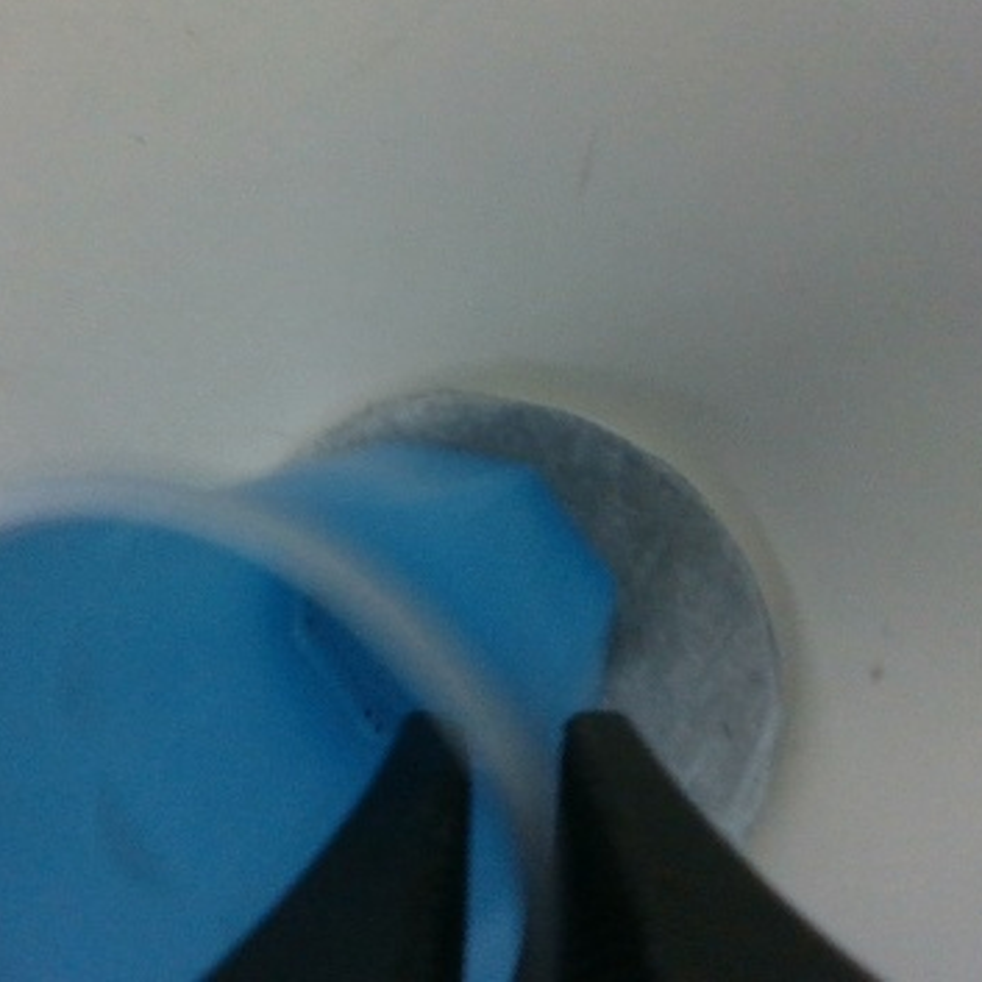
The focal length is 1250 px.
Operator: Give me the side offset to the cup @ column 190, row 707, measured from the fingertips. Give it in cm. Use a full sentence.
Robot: Measured left/right from the fingertips, the cup @ column 190, row 707 sits 4cm left.
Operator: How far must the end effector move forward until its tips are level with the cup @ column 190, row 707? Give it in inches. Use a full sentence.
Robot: The fingertips would draw even with the cup @ column 190, row 707 after a forward move of 2in.
